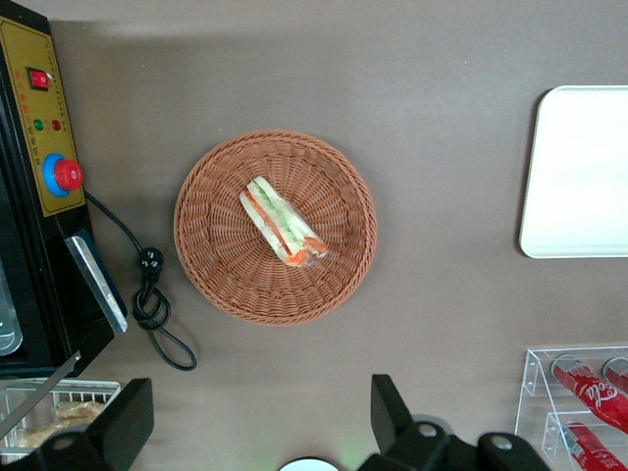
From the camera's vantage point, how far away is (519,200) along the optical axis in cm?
60.5

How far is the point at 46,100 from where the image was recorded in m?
0.486

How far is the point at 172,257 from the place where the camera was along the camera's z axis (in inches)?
24.06

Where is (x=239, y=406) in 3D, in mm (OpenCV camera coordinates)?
(-139, 301, 686)

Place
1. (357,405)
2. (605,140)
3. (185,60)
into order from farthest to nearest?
(357,405) > (605,140) > (185,60)

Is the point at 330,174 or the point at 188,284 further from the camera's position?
the point at 188,284

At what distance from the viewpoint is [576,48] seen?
1.807 feet

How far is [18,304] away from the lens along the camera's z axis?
472 mm

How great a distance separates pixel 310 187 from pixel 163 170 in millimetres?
225

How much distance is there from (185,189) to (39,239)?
0.185m

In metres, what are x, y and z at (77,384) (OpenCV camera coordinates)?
(-0.414, 0.248, 0.652)

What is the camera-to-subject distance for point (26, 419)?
1.941 ft

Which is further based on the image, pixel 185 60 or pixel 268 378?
pixel 268 378

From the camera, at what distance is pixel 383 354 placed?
66.7cm

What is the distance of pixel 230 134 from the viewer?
1.856 ft

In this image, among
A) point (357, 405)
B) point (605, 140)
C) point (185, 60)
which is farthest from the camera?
point (357, 405)

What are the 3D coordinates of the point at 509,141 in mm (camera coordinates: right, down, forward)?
(296, -152, 581)

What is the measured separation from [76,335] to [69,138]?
0.274 meters

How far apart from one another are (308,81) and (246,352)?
45.2 cm

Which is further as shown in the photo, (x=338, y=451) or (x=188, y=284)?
(x=338, y=451)

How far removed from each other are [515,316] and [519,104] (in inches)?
13.76

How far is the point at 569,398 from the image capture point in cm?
69.8

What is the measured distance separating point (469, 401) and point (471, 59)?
0.581m
